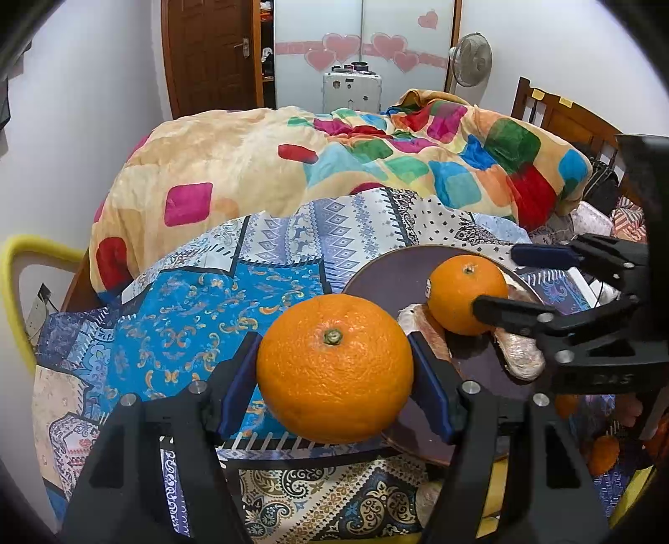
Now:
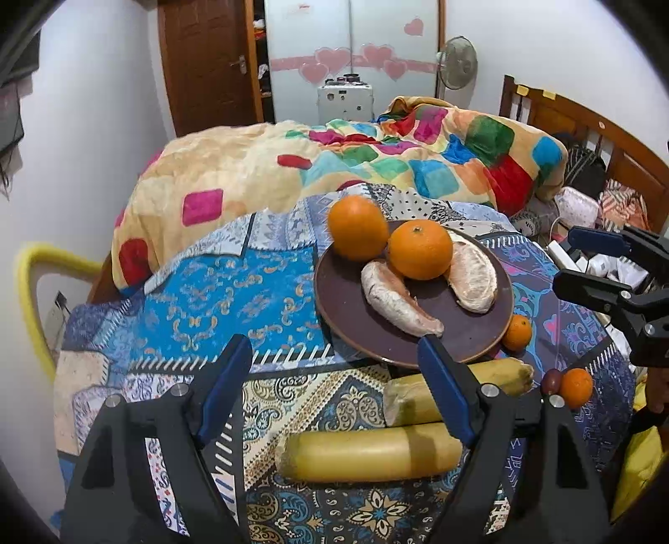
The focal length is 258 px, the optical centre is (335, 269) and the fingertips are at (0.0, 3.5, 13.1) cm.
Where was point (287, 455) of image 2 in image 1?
out of view
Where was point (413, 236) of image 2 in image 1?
[463, 279]
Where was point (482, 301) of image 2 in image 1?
[534, 370]
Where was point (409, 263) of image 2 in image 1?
[452, 312]
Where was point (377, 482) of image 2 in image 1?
out of view
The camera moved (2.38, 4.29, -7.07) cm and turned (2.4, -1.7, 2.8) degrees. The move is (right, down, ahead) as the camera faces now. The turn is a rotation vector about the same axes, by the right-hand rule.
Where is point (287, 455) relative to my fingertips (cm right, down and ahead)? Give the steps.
Match in image 1: out of view, so can't triangulate
Depth ≈ 11.9 cm
Right of the camera ≈ -2.8 cm
Down from the camera ≈ 10.8 cm
Offset = (right, down, depth) - fingertips = (-2.8, 10.8, 11.9) - (0.0, 3.5, 13.1) = (-2.8, 7.3, -1.2) cm
Between the fingers? no
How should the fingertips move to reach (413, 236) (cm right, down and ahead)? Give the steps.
Match in image 1: (463, 279)
Lens distortion: too large to triangulate
Depth ≈ 22.2 cm
Right of the camera ≈ 7.0 cm
Down from the camera ≈ -3.0 cm
Offset = (right, down, depth) - fingertips = (7.0, -3.0, 22.2) - (0.0, 3.5, 13.1) = (7.0, -6.5, 9.1) cm
Between the fingers? no
